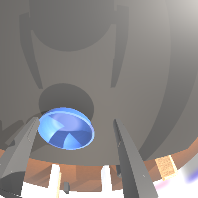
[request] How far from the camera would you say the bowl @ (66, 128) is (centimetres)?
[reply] 16.1 cm
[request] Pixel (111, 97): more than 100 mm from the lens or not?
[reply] Yes
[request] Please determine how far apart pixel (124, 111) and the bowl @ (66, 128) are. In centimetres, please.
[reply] 9.6 cm
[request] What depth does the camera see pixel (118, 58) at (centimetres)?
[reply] 11.7 cm
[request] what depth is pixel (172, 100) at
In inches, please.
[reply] 6.2 in
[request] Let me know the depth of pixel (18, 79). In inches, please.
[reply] 4.5 in
